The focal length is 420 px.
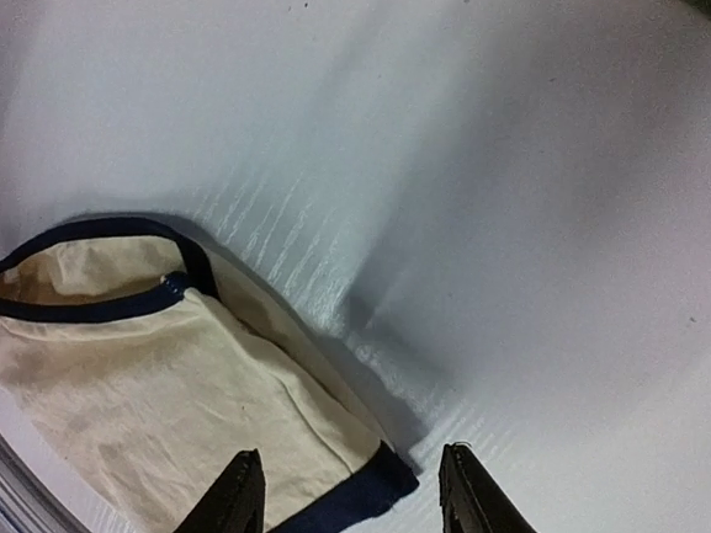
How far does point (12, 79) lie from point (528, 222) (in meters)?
0.246

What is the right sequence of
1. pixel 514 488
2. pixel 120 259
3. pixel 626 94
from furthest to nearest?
1. pixel 120 259
2. pixel 514 488
3. pixel 626 94

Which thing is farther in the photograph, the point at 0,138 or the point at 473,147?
the point at 0,138

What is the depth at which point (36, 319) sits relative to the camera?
15.2 cm

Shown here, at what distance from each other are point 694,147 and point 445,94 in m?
0.081

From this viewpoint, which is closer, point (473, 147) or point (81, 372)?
point (473, 147)

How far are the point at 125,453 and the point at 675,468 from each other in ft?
0.770

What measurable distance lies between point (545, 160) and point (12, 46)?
0.255 m

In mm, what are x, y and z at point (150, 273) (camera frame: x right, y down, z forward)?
(-78, 3, 149)

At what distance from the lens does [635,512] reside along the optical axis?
0.123m

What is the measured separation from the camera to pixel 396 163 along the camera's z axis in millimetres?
121

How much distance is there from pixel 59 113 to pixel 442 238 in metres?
0.171

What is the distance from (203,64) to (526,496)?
0.635 feet

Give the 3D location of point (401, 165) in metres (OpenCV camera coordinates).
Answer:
(0.013, -0.030, 0.121)

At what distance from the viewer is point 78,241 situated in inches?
6.11

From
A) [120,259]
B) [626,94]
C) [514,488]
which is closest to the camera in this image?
[626,94]

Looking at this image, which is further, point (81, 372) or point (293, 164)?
point (81, 372)

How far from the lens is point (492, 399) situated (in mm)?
128

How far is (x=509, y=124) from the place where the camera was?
112mm

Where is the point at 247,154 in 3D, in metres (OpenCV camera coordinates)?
(-0.035, -0.036, 0.132)

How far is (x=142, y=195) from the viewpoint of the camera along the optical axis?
0.473 ft

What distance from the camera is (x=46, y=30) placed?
144mm

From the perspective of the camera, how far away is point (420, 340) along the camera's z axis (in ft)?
0.426
